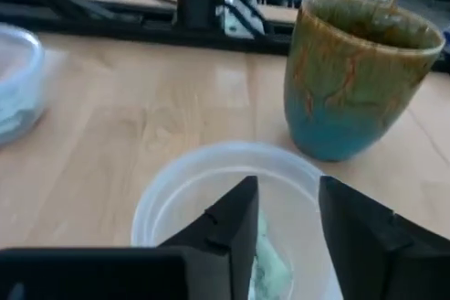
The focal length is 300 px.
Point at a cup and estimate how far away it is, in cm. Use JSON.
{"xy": [365, 48], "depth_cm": 16.5}
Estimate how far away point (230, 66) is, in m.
0.347
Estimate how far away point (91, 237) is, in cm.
17.4
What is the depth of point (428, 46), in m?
0.197
